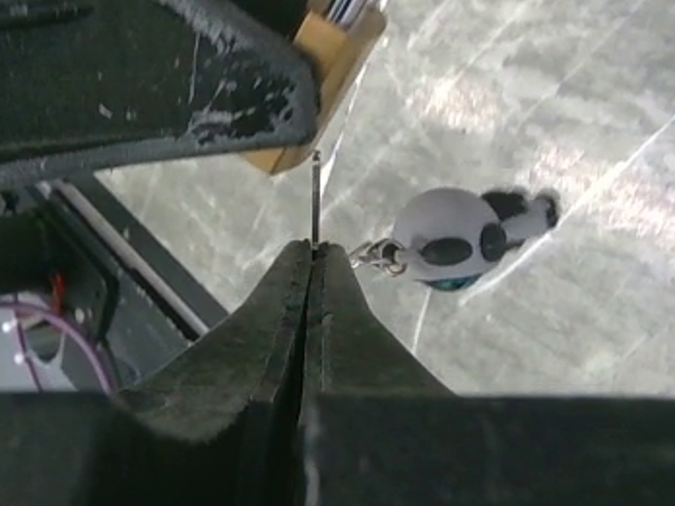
How much farther from the viewer is the point at (412, 179) than the point at (328, 280)? (Unit: centimeters) No need to be exact.
Approx. 23 centimeters

Tell which is farther away: the point at (295, 400) or the point at (293, 53).
The point at (293, 53)

Distance of the point at (243, 59) from the lens? (Unit: centimeters) No need to be exact.
Approx. 11 centimeters

